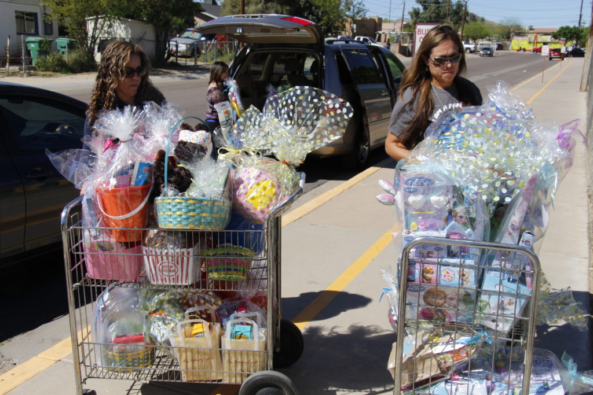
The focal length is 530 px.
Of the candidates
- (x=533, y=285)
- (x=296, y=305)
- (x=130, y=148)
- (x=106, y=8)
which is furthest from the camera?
(x=106, y=8)

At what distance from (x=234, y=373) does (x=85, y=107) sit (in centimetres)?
306

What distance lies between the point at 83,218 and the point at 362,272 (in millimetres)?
2597

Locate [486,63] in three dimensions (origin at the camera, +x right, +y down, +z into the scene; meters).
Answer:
(17.75, -12.52, 49.94)

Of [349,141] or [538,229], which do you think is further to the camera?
[349,141]

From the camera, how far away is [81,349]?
263cm

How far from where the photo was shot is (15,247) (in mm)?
3984

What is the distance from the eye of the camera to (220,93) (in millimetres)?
7520

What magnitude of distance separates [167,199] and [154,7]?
29976 millimetres

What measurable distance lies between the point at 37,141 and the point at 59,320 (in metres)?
1.44

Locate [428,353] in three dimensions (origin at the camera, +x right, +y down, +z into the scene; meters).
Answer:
(0.62, 0.73, 2.49)

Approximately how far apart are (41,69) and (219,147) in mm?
24300

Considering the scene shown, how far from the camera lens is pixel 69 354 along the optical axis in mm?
3305

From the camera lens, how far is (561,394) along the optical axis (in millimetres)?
2520

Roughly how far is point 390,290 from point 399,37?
223ft

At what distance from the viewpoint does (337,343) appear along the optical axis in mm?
3484

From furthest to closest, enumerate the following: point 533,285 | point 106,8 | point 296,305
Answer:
point 106,8 → point 296,305 → point 533,285

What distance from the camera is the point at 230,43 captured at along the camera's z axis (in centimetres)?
3638

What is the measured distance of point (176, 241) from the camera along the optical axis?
2.49 m

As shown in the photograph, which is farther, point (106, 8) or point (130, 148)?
point (106, 8)

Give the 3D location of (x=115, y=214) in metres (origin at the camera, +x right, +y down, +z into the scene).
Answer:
(-0.84, 0.08, 2.47)

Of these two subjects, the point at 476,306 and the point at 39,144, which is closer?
the point at 476,306

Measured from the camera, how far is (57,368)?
316cm
